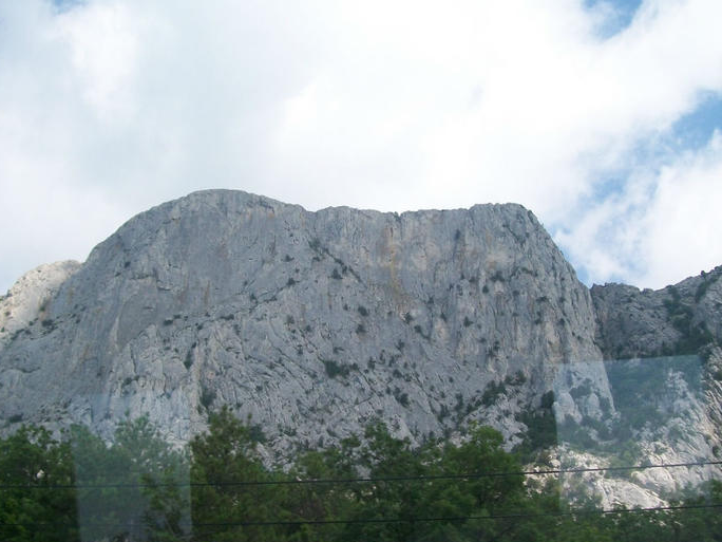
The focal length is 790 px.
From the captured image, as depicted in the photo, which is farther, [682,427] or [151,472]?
[682,427]

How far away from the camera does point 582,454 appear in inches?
2322

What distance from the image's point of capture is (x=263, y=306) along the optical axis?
77768 mm

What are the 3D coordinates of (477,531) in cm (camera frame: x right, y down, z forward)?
(270, 606, 1837)

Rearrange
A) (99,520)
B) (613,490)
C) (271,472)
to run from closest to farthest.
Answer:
(99,520) < (271,472) < (613,490)

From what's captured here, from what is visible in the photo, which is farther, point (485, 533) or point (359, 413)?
point (359, 413)

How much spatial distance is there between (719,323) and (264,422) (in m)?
41.8

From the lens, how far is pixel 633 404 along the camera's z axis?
212 ft

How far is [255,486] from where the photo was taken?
2574 cm

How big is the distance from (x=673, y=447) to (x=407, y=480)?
44.5 metres

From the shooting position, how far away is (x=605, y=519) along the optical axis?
1247 inches

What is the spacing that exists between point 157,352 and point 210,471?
4781 centimetres

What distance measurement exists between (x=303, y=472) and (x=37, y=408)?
53.5 meters

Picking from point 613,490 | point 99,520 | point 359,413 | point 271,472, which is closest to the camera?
point 99,520

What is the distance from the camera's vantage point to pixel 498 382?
7750 centimetres

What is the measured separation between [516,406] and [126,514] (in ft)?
175

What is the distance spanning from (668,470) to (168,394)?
129 ft

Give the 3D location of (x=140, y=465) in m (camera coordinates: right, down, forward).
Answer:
(-7.96, 7.04, 28.10)

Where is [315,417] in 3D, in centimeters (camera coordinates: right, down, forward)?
(-402, 1284, 6874)

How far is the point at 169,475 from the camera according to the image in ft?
83.8

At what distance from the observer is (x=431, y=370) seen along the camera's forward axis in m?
79.4

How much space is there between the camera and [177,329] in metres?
76.4
